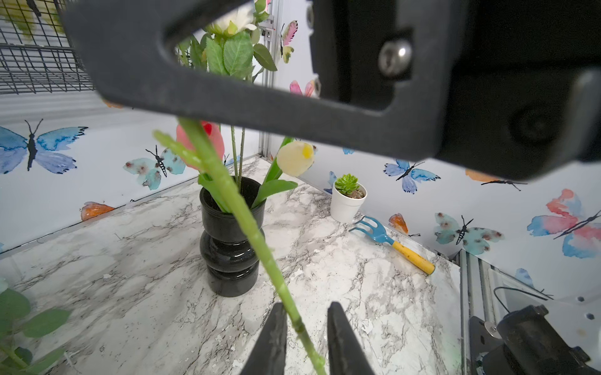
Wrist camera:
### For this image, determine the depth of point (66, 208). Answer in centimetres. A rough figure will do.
42 cm

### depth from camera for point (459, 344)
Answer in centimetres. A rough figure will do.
38 cm

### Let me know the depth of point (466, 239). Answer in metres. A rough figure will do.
0.58 m

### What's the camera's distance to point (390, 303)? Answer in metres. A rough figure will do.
0.42 m

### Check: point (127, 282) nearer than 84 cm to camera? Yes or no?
yes

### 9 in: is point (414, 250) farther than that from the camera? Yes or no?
yes

